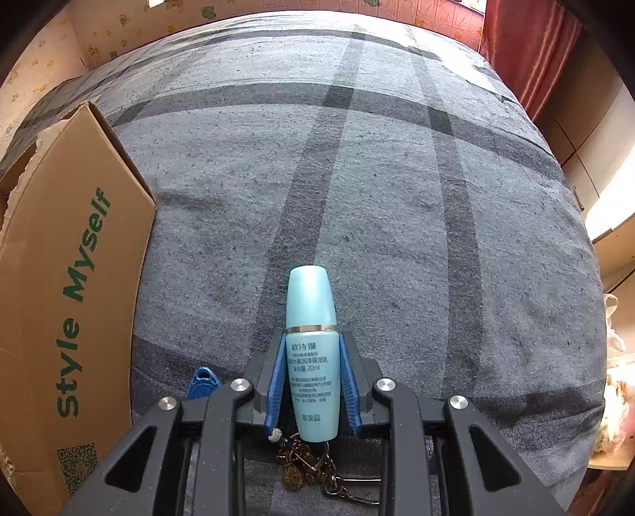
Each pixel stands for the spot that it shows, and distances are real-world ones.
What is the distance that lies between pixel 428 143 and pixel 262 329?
21.4 centimetres

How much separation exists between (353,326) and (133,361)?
0.145 metres

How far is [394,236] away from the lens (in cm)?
15.2

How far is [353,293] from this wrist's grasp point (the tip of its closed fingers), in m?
0.036

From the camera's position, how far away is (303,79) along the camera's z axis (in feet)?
0.744

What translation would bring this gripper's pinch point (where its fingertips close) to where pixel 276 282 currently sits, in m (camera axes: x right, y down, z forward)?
(-0.023, -0.032, 0.013)

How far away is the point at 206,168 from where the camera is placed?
17.4 centimetres

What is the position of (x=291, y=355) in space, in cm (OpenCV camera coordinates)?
(-1.0, 3.6, 10.5)

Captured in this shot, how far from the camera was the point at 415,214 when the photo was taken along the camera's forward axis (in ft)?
0.523

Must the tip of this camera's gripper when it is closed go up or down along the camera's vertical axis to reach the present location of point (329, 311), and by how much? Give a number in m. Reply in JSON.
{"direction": "up", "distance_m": 0.020}

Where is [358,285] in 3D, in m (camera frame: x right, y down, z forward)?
(0.026, 0.006, 0.142)

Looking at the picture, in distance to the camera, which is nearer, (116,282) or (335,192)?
(116,282)

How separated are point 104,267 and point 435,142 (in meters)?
0.284

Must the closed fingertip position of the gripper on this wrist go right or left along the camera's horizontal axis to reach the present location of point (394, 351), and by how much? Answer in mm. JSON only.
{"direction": "right", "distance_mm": 44}

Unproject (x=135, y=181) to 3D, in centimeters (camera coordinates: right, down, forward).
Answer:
(-12.4, -6.6, 12.8)

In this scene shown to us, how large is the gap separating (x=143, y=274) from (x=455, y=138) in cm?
30.9

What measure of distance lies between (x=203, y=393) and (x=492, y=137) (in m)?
0.375

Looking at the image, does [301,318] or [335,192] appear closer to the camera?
[301,318]

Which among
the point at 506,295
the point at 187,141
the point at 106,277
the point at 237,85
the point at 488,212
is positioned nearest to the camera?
the point at 106,277

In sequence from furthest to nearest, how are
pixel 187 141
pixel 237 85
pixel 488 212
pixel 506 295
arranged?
pixel 237 85 → pixel 187 141 → pixel 488 212 → pixel 506 295

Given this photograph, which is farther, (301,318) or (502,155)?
(502,155)

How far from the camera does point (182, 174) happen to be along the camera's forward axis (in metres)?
0.173

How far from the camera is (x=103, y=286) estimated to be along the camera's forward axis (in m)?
0.104

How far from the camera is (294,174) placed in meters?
0.170

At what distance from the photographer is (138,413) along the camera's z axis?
111 mm

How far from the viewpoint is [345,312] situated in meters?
0.136

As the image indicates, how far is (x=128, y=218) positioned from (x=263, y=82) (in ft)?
0.757
